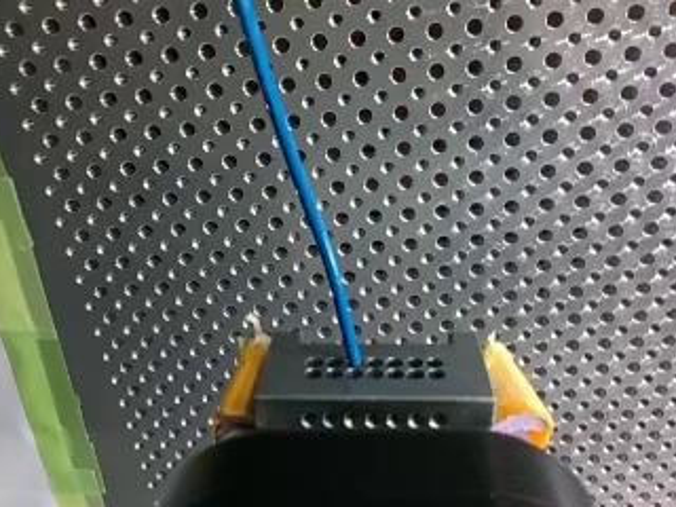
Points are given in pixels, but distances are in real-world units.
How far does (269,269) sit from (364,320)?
0.070 m

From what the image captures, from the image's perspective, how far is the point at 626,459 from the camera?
0.448 meters

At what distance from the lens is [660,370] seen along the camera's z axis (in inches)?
16.20

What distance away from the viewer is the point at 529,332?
410 millimetres

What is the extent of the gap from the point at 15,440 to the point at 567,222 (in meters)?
0.426

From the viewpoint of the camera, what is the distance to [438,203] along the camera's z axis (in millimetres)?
371

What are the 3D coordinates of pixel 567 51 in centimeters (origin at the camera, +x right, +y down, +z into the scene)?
(11.8, -10.4, 32.8)

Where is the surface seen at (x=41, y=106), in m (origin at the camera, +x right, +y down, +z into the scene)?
(-0.166, -0.082, 0.368)

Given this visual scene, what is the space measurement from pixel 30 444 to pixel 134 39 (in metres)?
0.319

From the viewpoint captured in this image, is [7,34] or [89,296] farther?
[89,296]

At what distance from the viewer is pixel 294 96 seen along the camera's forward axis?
0.350m

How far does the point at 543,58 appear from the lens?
33.0cm

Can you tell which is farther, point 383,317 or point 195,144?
point 383,317

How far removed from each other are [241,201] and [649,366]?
0.284 metres

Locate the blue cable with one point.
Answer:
(307,199)

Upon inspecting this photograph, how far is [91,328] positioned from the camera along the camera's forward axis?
0.432 meters

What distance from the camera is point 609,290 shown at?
38.9 centimetres

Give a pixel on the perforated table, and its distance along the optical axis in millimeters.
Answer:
[603,212], 366 millimeters

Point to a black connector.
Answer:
(374, 381)

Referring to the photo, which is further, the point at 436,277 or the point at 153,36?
the point at 436,277
